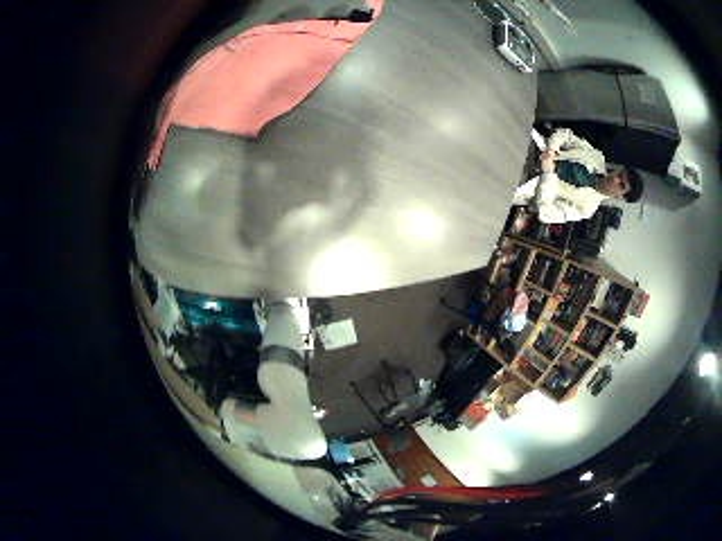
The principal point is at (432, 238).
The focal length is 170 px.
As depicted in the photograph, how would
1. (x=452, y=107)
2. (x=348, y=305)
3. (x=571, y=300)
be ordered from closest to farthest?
(x=452, y=107), (x=348, y=305), (x=571, y=300)

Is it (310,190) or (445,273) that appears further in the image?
(445,273)

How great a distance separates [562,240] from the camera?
1547 millimetres

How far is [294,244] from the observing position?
223 mm

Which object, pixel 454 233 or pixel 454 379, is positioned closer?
pixel 454 233

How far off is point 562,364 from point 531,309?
760 mm

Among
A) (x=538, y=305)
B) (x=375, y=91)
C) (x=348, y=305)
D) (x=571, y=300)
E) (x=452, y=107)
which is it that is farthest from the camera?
(x=538, y=305)

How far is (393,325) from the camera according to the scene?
1421 millimetres

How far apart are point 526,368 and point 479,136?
97.73 inches

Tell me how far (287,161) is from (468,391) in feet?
9.451

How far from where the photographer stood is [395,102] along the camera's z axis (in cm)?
24.3

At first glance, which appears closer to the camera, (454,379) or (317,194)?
(317,194)

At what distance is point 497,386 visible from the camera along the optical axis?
162.4 centimetres

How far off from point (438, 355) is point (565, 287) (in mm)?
1767

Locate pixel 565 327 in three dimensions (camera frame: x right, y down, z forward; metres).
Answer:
(1.375, 0.936, 1.342)

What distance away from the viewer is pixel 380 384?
1.572 m

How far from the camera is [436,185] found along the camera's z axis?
0.344 m

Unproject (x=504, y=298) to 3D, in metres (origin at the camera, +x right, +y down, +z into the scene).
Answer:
(0.601, 0.512, 1.323)

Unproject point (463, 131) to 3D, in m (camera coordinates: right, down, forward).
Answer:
(0.068, -0.240, 0.339)

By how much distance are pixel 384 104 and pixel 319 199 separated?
7.57 inches

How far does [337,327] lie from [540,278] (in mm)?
1997

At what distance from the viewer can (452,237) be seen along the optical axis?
41.4 centimetres

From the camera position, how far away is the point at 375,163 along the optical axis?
26.3 centimetres
